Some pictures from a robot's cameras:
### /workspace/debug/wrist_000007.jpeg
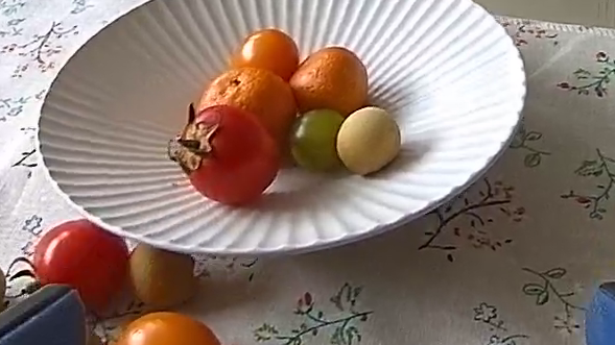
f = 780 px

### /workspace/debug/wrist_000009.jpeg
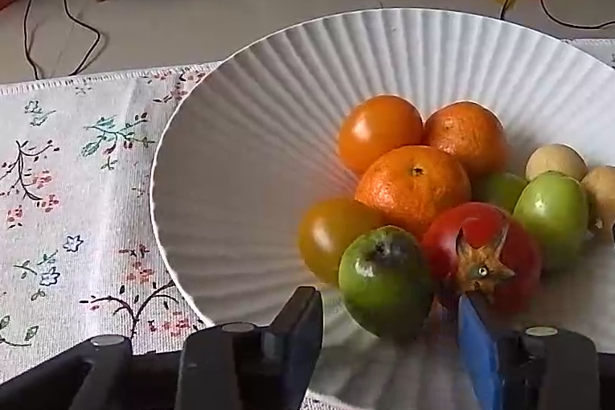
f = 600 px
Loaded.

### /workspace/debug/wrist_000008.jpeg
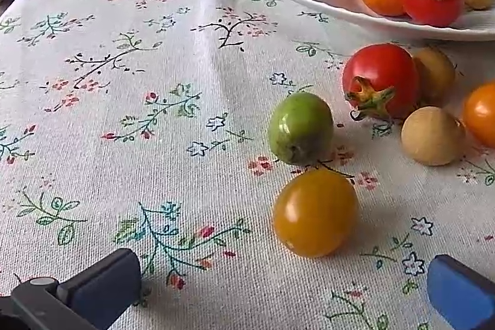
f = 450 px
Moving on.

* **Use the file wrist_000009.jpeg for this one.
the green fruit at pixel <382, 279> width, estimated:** 1 inch
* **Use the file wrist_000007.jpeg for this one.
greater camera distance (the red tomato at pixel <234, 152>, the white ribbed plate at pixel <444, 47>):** the white ribbed plate
